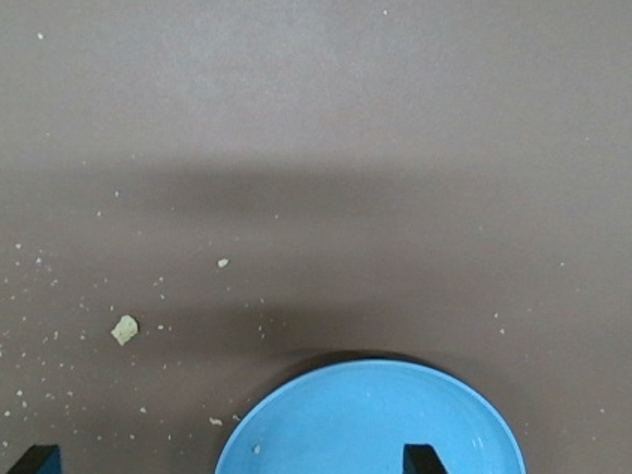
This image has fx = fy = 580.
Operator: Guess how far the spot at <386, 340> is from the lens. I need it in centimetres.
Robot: 36.7 centimetres.
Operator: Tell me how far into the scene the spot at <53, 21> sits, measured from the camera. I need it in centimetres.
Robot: 31.0 centimetres.
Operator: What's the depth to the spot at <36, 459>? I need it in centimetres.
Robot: 13.4 centimetres.
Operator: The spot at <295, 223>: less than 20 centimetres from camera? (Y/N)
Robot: N.
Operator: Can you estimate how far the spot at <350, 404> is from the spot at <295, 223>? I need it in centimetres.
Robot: 12.1 centimetres.
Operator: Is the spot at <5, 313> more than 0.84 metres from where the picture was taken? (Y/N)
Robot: N.
